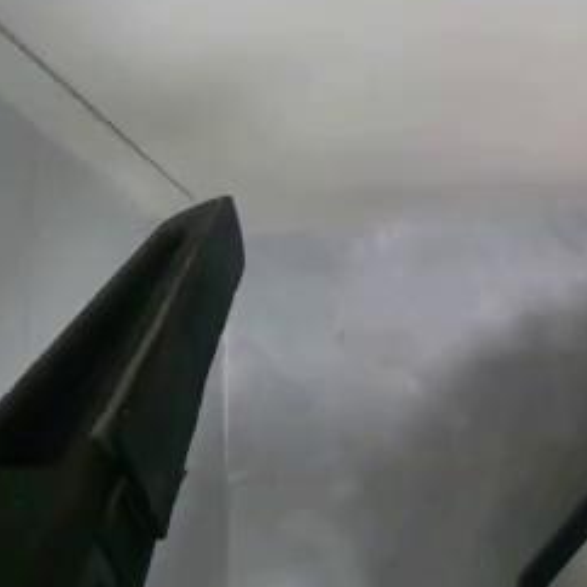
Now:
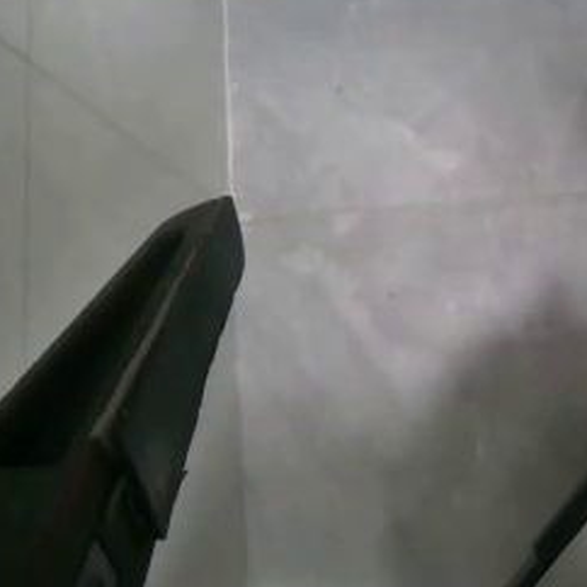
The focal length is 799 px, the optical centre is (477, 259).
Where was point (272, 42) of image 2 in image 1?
[270, 284]
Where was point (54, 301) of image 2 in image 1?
out of view
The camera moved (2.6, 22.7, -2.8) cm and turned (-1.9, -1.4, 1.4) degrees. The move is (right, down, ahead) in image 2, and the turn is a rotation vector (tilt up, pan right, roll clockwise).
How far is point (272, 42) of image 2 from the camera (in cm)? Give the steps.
Match in image 1: (270, 284)
Lens distortion: small
Corrected for the turn = (270, 284) rotated by (1.9, 1.4, -1.4) degrees = (291, 262)
Disparity in y = 262 - 42 = 220 px
Pixels from centre = 262 - 259 = 3 px
Depth = (focal length · move down - pixels from centre · move ahead) / disparity = (799 · 22.7 - 3 · (-2.8)) / 220 = (18137.3 - (-8.4)) / 220 = 18145.7 / 220 = 82.5 cm
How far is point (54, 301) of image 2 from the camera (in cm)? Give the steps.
Match in image 1: out of view, so can't triangulate
Estimated depth ≈ 43.6 cm
